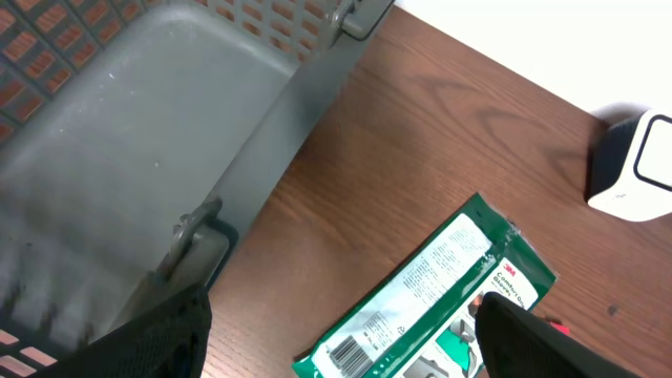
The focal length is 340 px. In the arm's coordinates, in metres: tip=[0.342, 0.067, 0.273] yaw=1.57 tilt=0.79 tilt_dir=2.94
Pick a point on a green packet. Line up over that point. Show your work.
Green packet: pixel (404, 335)
Where the gripper would land: (284, 302)
Gap right in the image ≈ 0.126 m
Gap up in the image ≈ -0.032 m
Image right, in the arm's axes = (cos(yaw), sin(yaw)) = (cos(1.57), sin(1.57)) = (0.001, 1.000)
Image up, in the arm's axes = (-sin(yaw), cos(yaw)) = (-1.000, 0.001)
Move = gap right × image right + gap up × image up = 0.126 × (0.001, 1.000) + (-0.032) × (-1.000, 0.001) = (0.032, 0.126) m
Target = tip + move = (0.342, 0.067) + (0.032, 0.126) = (0.374, 0.193) m
Distance to move = √(0.032² + 0.126²) = 0.130 m
Already lined up (within 0.02 m)? 0.130 ≥ 0.02, so no
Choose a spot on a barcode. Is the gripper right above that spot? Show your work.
Barcode: pixel (349, 356)
Where the gripper would land: (284, 302)
Gap right in the image ≈ 0.068 m
Gap up in the image ≈ -0.052 m
Image right, in the arm's axes = (cos(yaw), sin(yaw)) = (cos(1.57), sin(1.57)) = (0.001, 1.000)
Image up, in the arm's axes = (-sin(yaw), cos(yaw)) = (-1.000, 0.001)
Move = gap right × image right + gap up × image up = 0.068 × (0.001, 1.000) + (-0.052) × (-1.000, 0.001) = (0.052, 0.068) m
Target = tip + move = (0.342, 0.067) + (0.052, 0.068) = (0.394, 0.135) m
Distance to move = √(0.052² + 0.068²) = 0.086 m
Lined up (within 0.02 m)? 0.086 ≥ 0.02, so no
